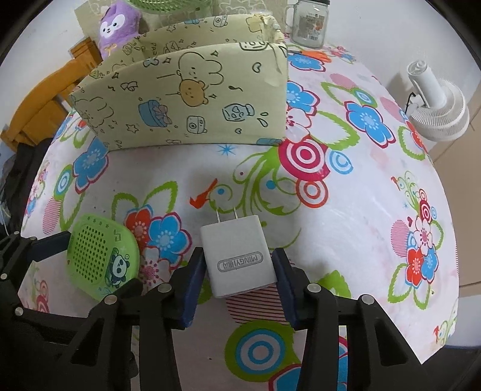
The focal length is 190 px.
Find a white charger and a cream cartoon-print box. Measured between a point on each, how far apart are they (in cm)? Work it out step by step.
White charger: at (236, 250), depth: about 10.7 cm
Cream cartoon-print box: at (209, 79), depth: about 10.1 cm
Offset across the image: about 11.1 cm
Depth offset = 10.7 - 10.1 = 0.6 cm
Distance = sqrt(offset across the image^2 + depth offset^2) = sqrt(11.1^2 + 0.6^2) = 11.1 cm
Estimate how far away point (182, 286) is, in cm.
7.7
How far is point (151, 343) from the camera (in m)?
0.043
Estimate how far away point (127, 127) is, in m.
0.145
